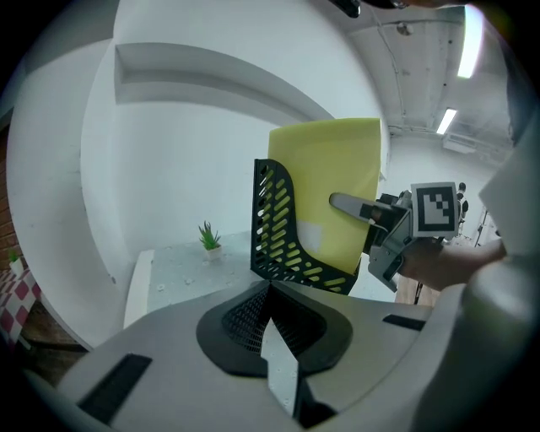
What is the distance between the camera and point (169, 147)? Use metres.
0.37
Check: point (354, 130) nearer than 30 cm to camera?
Yes.
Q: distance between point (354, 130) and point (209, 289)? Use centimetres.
46
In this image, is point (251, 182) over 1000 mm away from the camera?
No.
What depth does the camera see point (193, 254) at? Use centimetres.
41
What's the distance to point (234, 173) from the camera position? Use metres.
0.57
